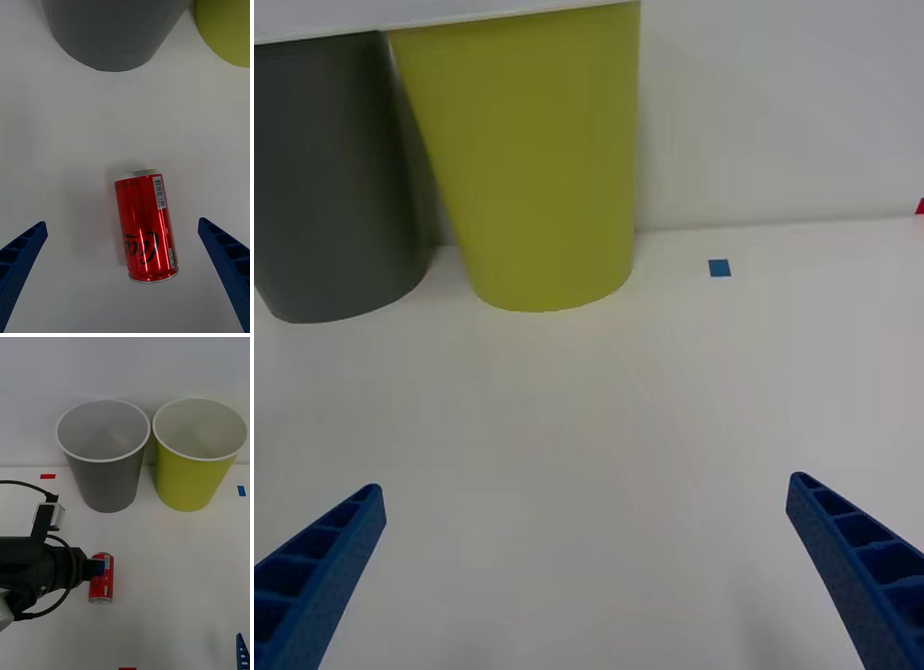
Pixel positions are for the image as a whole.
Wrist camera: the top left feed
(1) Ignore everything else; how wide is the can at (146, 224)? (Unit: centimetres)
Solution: about 4.8 centimetres
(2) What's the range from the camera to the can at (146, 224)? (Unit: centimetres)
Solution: about 19.5 centimetres
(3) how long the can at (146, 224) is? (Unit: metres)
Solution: about 0.099 metres
